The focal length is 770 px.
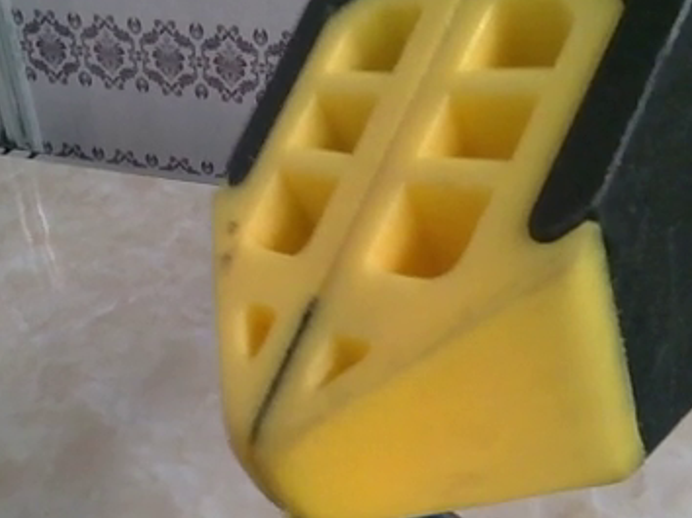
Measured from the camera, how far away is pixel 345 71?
96 millimetres

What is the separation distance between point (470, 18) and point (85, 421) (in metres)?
0.407

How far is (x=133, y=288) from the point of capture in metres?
0.544

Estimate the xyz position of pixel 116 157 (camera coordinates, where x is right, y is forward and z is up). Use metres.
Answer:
(-0.234, 0.783, 0.103)

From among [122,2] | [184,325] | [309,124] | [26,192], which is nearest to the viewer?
[309,124]

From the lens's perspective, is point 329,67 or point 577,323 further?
point 329,67

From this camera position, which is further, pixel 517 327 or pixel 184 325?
pixel 184 325

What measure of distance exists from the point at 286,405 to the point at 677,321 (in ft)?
0.142

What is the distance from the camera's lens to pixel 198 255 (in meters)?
0.579

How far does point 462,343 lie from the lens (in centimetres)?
6.9

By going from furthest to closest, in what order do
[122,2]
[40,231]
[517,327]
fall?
[122,2], [40,231], [517,327]

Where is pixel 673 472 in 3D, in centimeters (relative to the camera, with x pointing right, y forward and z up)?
(17.9, 41.9, -11.7)

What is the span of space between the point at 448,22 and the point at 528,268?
0.034 meters

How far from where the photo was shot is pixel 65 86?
0.752 metres

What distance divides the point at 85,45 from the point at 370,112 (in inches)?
27.68

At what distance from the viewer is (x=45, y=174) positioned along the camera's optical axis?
675 millimetres

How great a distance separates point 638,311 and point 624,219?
0.44 inches

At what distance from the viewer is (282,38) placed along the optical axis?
26.57 inches

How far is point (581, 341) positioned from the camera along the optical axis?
0.071 m

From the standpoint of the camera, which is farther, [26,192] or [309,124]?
[26,192]

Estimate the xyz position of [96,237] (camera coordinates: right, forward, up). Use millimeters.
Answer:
(-195, 596, 17)

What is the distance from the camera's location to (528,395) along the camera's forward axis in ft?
0.241

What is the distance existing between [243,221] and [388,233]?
0.020 metres
